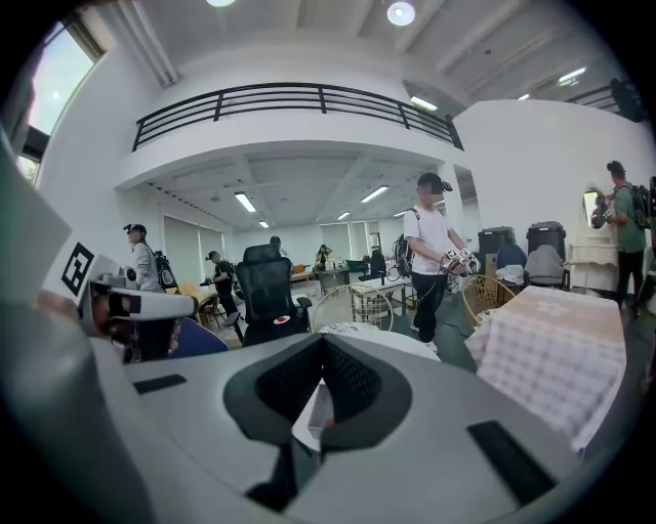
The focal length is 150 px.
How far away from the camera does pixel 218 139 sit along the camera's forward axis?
1343mm

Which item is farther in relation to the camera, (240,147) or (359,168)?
(359,168)

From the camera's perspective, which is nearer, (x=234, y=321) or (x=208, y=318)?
(x=234, y=321)

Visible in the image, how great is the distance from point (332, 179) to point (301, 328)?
3051mm

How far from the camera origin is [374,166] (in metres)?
2.854

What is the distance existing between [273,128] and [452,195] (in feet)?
9.967

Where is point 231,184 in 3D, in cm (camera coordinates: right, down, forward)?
(-197.3, -152.6, 273.8)

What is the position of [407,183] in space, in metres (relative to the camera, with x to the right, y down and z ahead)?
(2.271, -2.079, 3.777)

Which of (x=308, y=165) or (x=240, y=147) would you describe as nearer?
(x=240, y=147)

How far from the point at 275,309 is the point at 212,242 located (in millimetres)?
5021

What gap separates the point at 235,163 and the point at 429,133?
148.43 inches

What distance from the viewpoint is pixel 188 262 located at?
3.235 metres

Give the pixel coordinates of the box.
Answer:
(311,421)

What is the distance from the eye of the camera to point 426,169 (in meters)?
2.964

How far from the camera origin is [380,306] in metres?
2.064

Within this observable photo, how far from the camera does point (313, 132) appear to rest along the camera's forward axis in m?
1.589

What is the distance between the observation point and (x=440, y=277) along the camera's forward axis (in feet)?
3.630

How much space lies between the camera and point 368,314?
1965 millimetres
